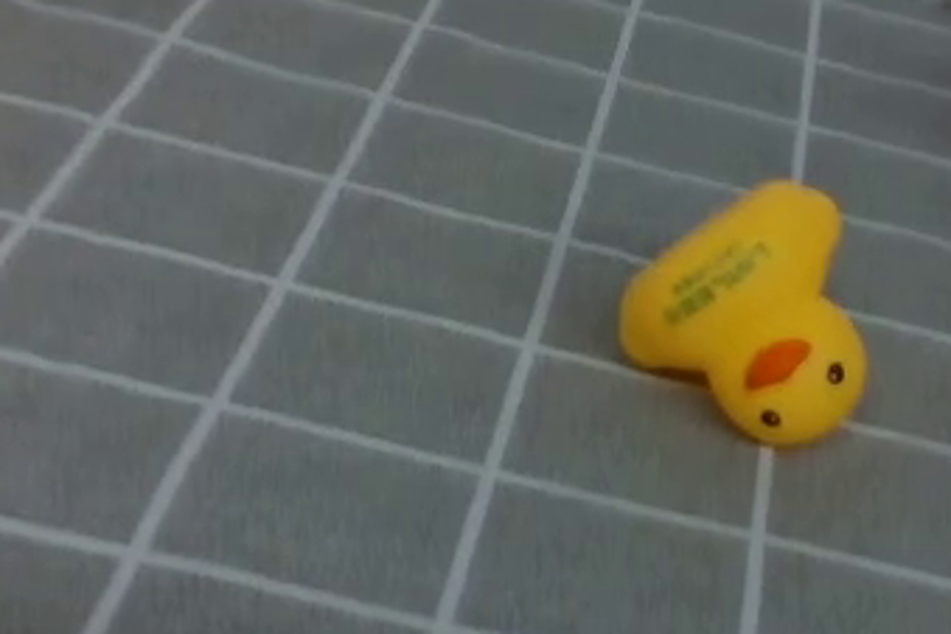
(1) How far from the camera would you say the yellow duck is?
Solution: Maybe 11.7 inches.
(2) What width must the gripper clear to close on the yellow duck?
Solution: Just about 1.6 inches.
